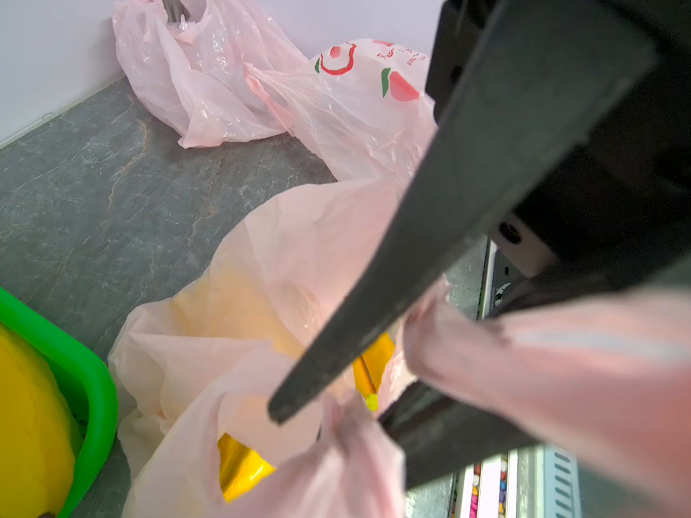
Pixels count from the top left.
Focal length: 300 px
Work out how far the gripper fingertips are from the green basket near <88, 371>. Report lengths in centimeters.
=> 23 centimeters
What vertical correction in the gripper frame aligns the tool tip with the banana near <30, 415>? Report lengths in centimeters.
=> down by 9 centimeters
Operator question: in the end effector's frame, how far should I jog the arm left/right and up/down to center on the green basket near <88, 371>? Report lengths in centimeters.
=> left by 19 centimeters, down by 9 centimeters
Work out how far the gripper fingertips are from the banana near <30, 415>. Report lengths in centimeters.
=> 23 centimeters
